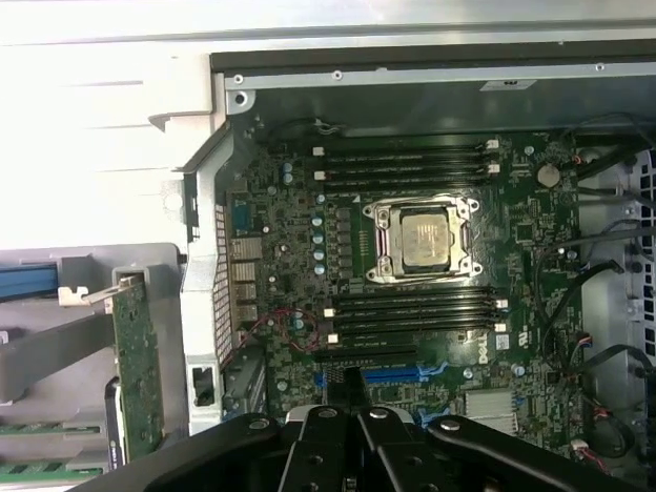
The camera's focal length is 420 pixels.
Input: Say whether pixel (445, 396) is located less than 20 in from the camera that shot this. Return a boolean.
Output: true
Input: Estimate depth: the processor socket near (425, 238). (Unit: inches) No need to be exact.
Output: 14
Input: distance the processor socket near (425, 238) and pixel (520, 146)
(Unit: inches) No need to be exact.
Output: 5
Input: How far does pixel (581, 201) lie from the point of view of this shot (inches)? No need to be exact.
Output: 15
